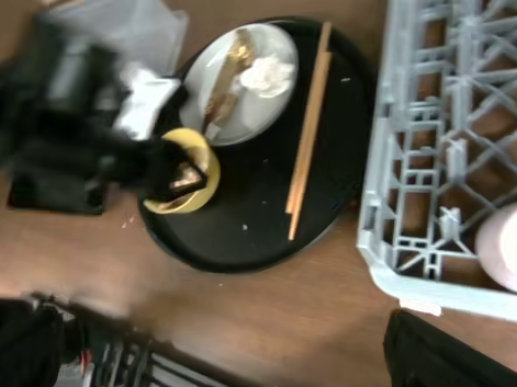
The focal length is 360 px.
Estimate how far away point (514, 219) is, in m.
0.223
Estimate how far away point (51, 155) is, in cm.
29.3
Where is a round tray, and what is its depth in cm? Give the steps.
Pixel: (228, 239)
Opposite edges: (202, 270), (349, 42)
Size in the image = √((349 − 202)² + (270 − 42)²) = 271 px
Real size ≈ 33.6 cm
Depth = focal length × real size ÷ size in the image = 360 × 33.6 ÷ 271 = 44.6 cm
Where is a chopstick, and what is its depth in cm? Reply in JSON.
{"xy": [314, 107], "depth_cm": 43.2}
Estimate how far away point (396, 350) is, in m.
0.088
